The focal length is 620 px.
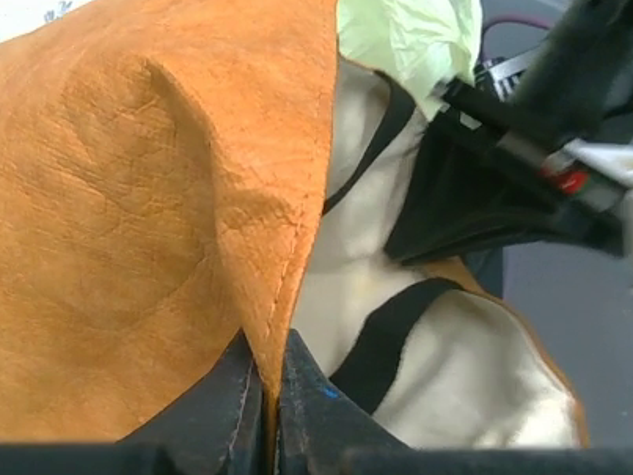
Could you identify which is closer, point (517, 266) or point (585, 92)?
point (585, 92)

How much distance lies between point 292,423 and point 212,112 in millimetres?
73

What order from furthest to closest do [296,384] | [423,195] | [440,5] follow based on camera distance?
[440,5]
[423,195]
[296,384]

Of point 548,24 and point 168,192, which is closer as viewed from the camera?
point 168,192

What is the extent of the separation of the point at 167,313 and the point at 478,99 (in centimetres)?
18.8

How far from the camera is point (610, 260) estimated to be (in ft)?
2.153

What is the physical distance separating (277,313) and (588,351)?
1.876 feet

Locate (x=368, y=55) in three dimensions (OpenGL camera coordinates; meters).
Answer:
(0.032, 0.114, -0.397)

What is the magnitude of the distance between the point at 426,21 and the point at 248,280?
29.9 centimetres

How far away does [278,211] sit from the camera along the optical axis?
0.380 feet

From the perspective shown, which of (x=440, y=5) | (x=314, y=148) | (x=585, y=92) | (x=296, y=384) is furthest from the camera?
(x=440, y=5)

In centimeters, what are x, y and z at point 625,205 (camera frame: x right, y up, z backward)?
(11.7, 1.2, -24.1)

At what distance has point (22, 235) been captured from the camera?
0.519 feet

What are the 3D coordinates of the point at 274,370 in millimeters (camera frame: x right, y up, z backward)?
(-7, -23, -106)

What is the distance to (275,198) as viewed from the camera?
0.117 meters

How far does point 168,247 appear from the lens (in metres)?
0.158

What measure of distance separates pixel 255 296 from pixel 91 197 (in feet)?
0.225

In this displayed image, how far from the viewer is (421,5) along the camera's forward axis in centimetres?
36.5

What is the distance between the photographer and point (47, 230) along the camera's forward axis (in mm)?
158

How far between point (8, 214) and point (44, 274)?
0.060 feet

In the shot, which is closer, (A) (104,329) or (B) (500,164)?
(A) (104,329)

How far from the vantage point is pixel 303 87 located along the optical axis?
0.455ft

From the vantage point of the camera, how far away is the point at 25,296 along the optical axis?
162 mm
